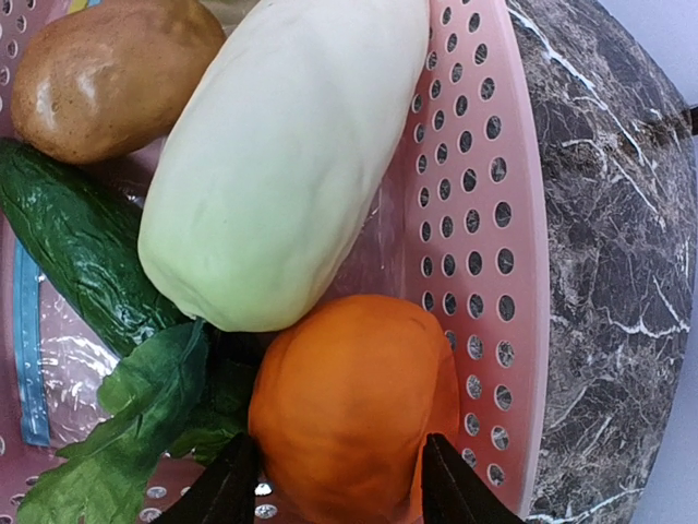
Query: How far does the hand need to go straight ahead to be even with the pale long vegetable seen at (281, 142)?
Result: 2.4 cm
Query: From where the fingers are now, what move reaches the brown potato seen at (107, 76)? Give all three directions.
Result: Left 7.5 cm / up 10.0 cm / forward 4.8 cm
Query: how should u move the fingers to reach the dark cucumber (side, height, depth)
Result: Left 8.9 cm / up 5.3 cm / forward 3.7 cm
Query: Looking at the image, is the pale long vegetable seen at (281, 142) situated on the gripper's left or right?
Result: Left
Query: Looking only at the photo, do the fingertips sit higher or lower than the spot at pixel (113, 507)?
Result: Higher
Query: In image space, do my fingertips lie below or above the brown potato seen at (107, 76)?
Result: Below
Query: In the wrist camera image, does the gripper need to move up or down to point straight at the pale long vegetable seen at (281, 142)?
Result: Up
